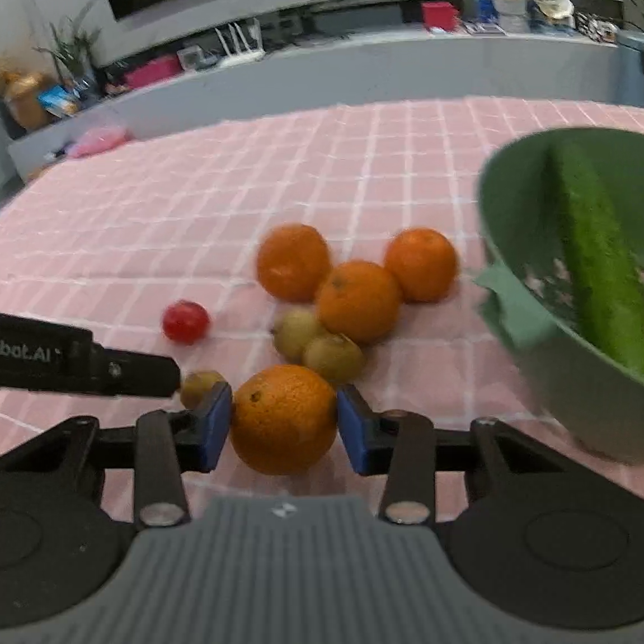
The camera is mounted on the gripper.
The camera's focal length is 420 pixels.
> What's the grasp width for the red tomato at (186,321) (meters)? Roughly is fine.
0.03 m.
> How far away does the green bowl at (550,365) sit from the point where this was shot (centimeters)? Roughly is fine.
11 cm.
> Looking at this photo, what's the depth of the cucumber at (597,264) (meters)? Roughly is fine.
0.15 m.
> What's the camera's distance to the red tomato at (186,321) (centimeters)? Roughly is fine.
24 cm.
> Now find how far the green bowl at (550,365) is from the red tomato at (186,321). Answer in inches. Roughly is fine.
8 in.
